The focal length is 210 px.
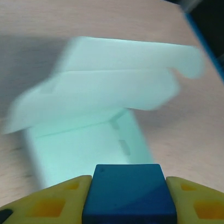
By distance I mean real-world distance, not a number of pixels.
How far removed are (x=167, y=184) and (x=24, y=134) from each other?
9.06 inches

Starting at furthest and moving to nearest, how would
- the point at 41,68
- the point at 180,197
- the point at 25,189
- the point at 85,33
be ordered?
the point at 85,33
the point at 41,68
the point at 25,189
the point at 180,197

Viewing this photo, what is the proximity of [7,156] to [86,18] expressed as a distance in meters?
0.32

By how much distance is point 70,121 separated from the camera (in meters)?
0.29

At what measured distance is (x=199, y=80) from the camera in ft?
1.94

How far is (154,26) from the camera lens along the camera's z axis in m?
0.59

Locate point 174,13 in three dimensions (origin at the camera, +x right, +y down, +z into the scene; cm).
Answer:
(21.5, -33.6, 71.0)

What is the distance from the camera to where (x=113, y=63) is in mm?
176

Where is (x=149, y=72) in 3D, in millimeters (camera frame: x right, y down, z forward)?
(41, -43, 227)

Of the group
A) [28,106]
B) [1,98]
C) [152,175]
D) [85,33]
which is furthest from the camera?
[85,33]

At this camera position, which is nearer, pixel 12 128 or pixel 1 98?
pixel 12 128

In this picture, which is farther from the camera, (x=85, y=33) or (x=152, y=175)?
(x=85, y=33)

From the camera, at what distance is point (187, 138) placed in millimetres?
442

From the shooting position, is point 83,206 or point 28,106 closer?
point 83,206

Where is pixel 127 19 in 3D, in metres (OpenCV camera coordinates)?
(0.038, -0.232, 0.527)

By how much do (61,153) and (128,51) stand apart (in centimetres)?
17.7

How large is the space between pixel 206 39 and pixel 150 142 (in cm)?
58.0

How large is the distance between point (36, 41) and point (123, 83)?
0.648ft

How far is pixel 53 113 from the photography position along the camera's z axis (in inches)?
8.49

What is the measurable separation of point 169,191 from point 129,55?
4.75 inches

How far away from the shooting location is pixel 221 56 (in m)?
0.73

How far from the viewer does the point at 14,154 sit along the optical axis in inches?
10.13

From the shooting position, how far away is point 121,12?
1.735ft
